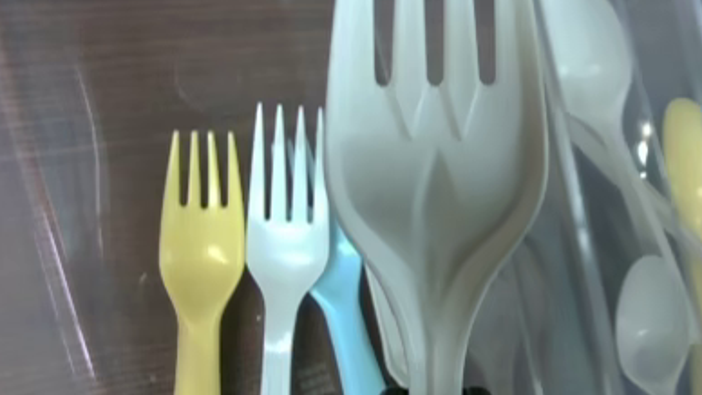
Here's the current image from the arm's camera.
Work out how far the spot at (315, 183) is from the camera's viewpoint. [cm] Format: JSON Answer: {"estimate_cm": 20.5}
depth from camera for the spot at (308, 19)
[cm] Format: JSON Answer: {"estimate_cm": 21.3}
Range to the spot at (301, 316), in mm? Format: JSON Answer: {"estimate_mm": 209}
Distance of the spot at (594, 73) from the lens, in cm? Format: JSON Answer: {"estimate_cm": 21.8}
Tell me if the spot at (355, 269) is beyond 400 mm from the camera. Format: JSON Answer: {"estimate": false}
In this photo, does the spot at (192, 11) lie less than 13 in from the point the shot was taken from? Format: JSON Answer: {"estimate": true}
